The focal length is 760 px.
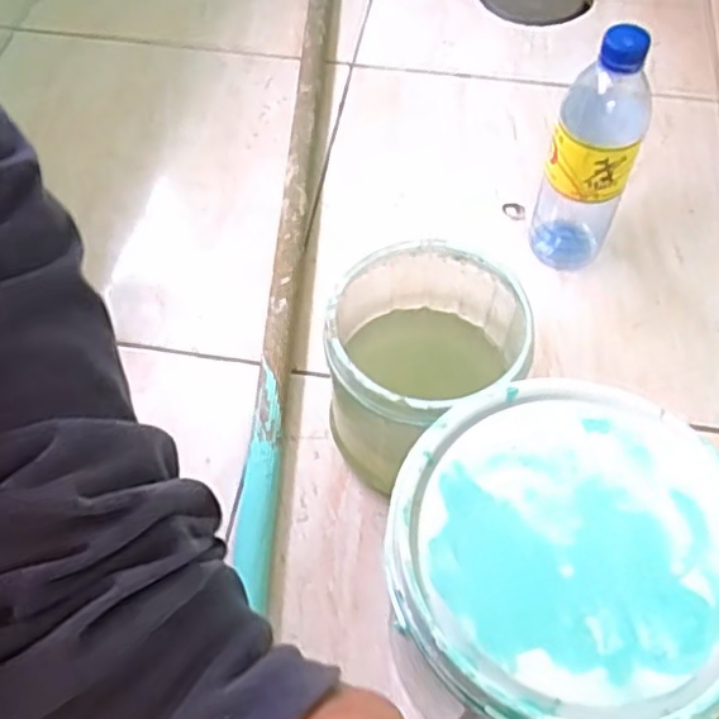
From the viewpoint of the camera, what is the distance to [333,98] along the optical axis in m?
0.817

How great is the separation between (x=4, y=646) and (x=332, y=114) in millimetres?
702

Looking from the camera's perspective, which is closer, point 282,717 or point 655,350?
point 282,717

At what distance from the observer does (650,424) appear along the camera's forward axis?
0.402 metres

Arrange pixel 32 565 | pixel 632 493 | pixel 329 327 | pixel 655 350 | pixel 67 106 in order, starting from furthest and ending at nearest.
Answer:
pixel 67 106, pixel 655 350, pixel 329 327, pixel 632 493, pixel 32 565

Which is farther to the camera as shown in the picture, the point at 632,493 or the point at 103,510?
the point at 632,493

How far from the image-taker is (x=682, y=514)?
37.5cm

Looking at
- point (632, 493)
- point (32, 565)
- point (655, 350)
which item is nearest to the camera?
point (32, 565)

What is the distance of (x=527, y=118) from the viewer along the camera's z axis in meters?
0.823

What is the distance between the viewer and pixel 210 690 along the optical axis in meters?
0.191

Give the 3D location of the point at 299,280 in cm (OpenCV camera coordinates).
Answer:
(-5.3, -7.0, 67.6)

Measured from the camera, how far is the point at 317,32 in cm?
85.6

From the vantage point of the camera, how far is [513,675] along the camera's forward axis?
0.336 meters

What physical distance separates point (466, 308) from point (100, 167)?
421 millimetres

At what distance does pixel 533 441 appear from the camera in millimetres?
397

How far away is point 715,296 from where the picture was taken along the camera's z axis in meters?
0.685

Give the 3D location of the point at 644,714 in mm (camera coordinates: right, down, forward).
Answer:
(123, 152, 328)

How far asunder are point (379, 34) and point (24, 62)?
1.334 ft

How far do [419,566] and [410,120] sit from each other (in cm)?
57.5

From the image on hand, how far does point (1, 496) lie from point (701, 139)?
78.4cm

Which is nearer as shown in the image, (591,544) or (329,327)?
(591,544)

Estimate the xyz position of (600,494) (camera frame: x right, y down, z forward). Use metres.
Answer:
(0.120, 0.067, 0.381)

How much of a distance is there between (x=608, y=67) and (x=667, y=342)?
24.3 centimetres
